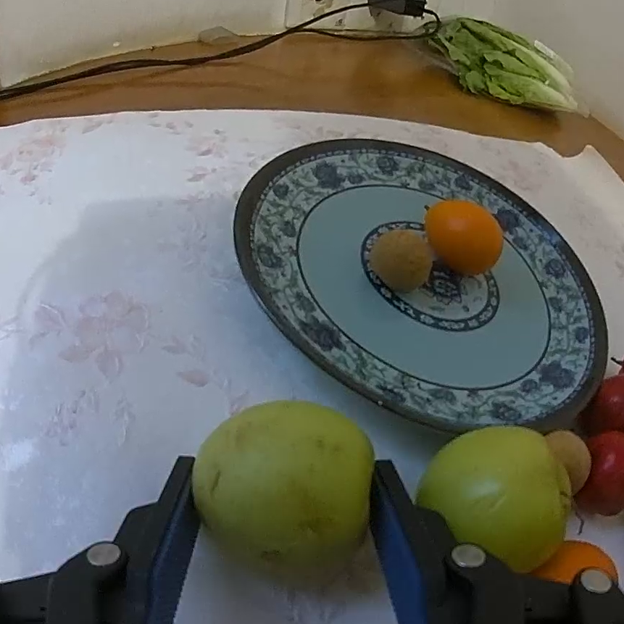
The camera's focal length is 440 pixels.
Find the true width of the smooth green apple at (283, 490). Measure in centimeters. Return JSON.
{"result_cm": 4.2}
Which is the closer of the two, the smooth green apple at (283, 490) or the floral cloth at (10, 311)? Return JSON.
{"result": "smooth green apple"}
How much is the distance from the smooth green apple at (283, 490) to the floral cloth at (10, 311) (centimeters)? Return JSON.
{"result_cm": 12.9}
